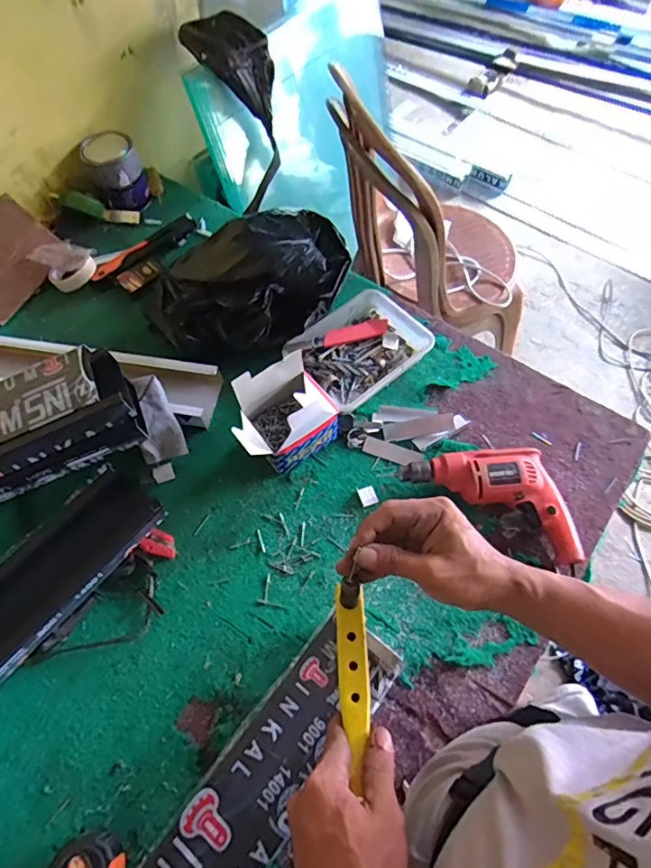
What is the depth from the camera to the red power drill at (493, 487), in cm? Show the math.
Edges: (409, 463), (585, 560)
True size across the line of sight ≈ 29.9 cm
Size in pixels = √((585 - 409)² + (560 - 463)²) = 201 px
Focal length ≈ 510 px
Distance = focal length × true size / size in pixels = 510 × 29.9 / 201 = 75.9 cm
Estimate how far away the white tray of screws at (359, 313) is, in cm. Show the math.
Edges: (328, 395), (422, 324)
True size across the line of sight ≈ 20.3 cm
Size in pixels = √((422 - 328)² + (395 - 324)²) = 118 px
Distance = focal length × true size / size in pixels = 510 × 20.3 / 118 = 87.7 cm
